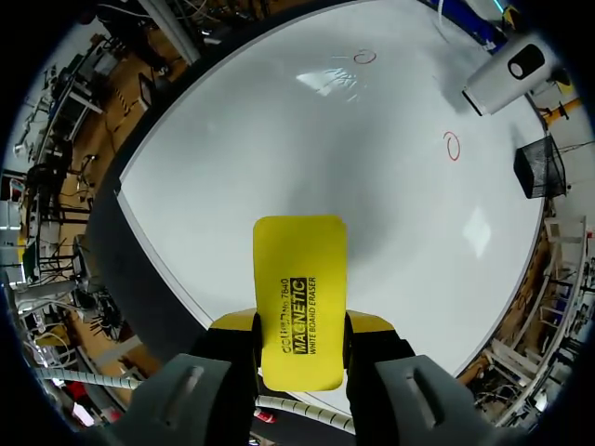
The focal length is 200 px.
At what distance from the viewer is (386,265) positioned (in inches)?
6.91

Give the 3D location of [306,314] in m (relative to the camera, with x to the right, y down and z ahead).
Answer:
(0.002, 0.042, 0.088)

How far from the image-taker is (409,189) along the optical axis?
17.5cm

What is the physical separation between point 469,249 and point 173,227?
347 millimetres

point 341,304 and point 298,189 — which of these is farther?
point 298,189

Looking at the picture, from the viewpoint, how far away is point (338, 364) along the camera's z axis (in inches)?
3.34

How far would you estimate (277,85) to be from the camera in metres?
0.184

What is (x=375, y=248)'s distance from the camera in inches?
6.94

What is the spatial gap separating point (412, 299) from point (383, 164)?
0.143 metres

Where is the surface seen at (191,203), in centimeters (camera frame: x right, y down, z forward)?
(-11.8, -2.5, 18.6)

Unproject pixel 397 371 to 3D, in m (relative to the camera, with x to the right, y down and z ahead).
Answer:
(0.033, 0.050, 0.049)

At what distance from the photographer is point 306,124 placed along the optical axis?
0.595 feet

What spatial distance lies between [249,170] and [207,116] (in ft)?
0.322

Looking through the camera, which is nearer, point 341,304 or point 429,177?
point 341,304

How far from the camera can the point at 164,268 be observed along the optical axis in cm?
18.7

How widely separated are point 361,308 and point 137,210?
0.296 m

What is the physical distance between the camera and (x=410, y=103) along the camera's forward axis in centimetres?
17.6

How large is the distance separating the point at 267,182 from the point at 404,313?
19.6 centimetres

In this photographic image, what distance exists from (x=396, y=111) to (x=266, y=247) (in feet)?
0.679

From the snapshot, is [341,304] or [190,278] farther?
[190,278]

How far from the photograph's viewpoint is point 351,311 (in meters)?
0.098
